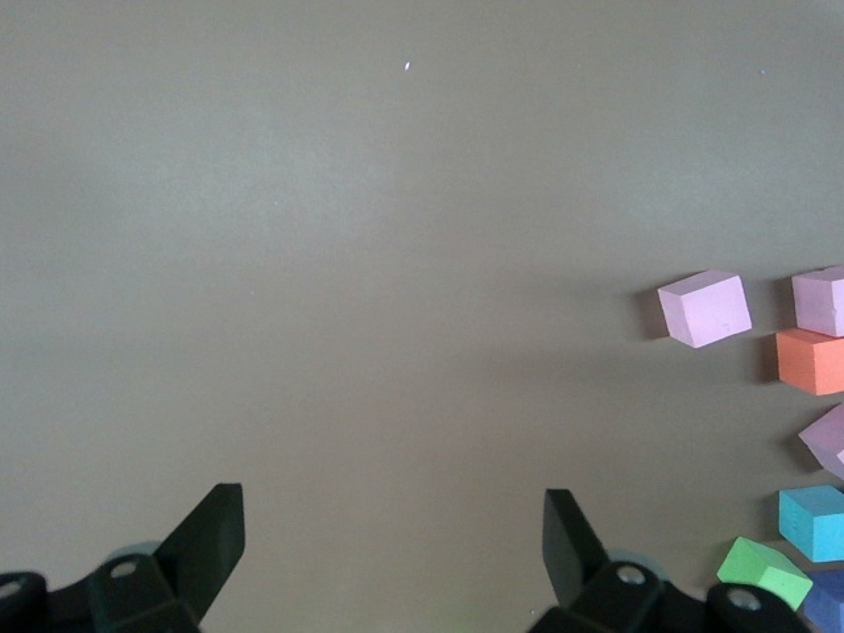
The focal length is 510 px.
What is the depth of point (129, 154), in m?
0.572
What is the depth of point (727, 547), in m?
0.648
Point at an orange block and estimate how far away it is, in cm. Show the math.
Pixel: (810, 356)
Edges: (810, 331), (810, 392)
Size in the image = 392 - 331 = 61 px
Actual size ~ 6.7 cm
Distance from the camera = focal length * actual size / size in the image = 510 * 6.7 / 61 = 56.0 cm
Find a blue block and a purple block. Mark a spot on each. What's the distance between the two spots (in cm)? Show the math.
Blue block: at (810, 511), depth ~ 58.9 cm
Purple block: at (704, 306), depth ~ 53.0 cm
Offset across the image ~ 28.2 cm
Depth offset = 58.9 - 53.0 = 5.9 cm
Distance = sqrt(offset across the image**2 + depth offset**2) = sqrt(28.2**2 + 5.9**2) = 28.8 cm
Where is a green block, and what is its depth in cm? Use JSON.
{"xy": [752, 563], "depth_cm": 61.2}
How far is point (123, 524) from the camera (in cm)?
65.5
